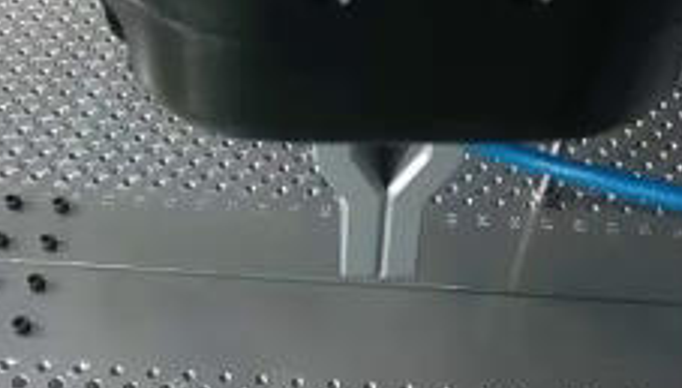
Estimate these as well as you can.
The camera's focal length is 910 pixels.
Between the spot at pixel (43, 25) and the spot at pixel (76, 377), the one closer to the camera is the spot at pixel (76, 377).
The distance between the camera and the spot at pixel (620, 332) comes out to 52.8cm.
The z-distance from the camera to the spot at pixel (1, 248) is 54.7cm.
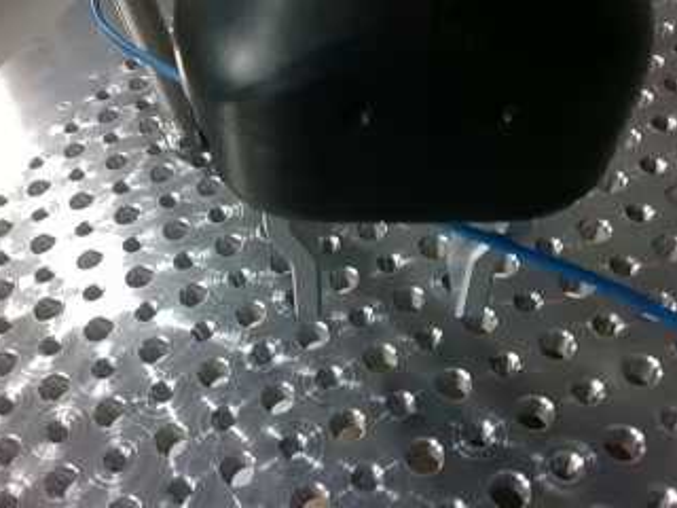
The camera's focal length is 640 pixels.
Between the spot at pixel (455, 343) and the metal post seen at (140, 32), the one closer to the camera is the spot at pixel (455, 343).
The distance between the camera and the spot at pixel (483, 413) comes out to 15.4cm.
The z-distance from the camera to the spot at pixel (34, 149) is 24.4cm.
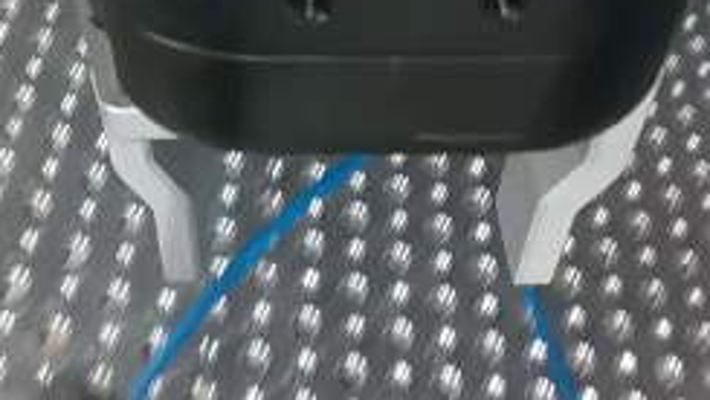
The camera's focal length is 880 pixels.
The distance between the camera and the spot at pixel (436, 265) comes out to 28.1cm.
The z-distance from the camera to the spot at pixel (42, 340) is 23.8cm.
